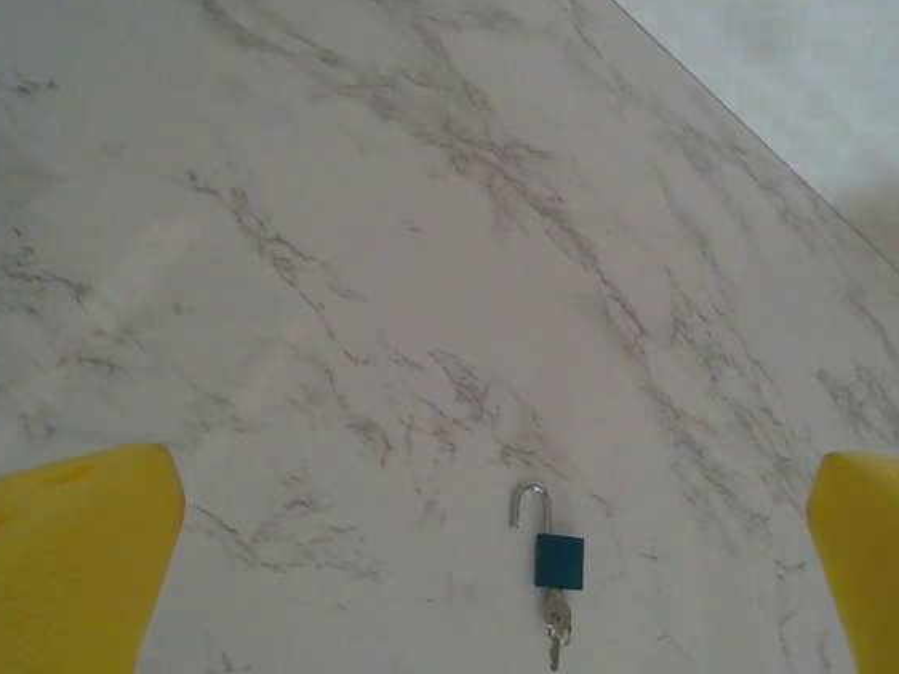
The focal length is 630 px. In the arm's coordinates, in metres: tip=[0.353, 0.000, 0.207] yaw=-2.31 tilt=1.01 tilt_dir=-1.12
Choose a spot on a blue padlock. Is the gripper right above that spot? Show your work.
Blue padlock: pixel (560, 561)
Where the gripper would land: (250, 515)
Offset right in the image ≈ 0.145 m
Offset up in the image ≈ -0.017 m
Image right, in the arm's axes = (cos(yaw), sin(yaw)) = (cos(-2.31), sin(-2.31)) = (-0.674, -0.739)
Image up, in the arm's axes = (-sin(yaw), cos(yaw)) = (0.739, -0.674)
Move = offset right · image right + offset up · image up = 0.145 · (-0.674, -0.739) + (-0.017) · (0.739, -0.674) = (-0.110, -0.096) m
Target = tip + move = (0.353, 0.000) + (-0.110, -0.096) = (0.243, -0.096) m
Length of the move = √((-0.110)² + (-0.096)²) = 0.146 m
Lined up (within 0.02 m)? 0.146 ≥ 0.02, so no
